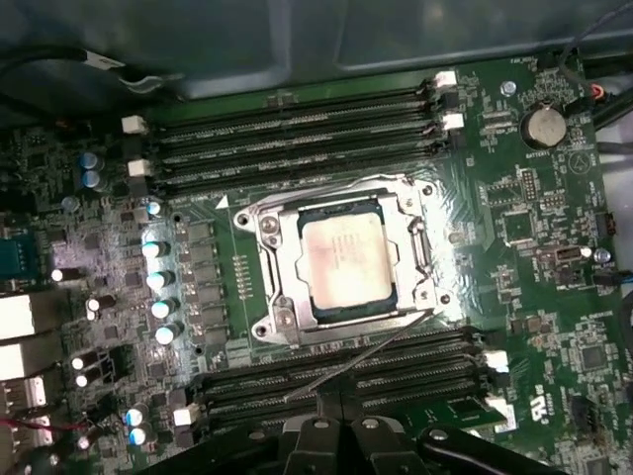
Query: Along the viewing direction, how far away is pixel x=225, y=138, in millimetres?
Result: That's 192 millimetres.
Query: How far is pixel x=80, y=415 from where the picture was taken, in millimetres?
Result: I'd estimate 188 millimetres.
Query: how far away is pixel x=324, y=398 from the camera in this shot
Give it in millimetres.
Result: Pixel x=324, y=398 sits about 137 millimetres away.
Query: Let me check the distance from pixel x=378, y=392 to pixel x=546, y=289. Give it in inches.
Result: They're about 4.0 inches apart.
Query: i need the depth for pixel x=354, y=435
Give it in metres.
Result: About 0.104 metres from the camera.
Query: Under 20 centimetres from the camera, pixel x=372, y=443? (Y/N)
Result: Y
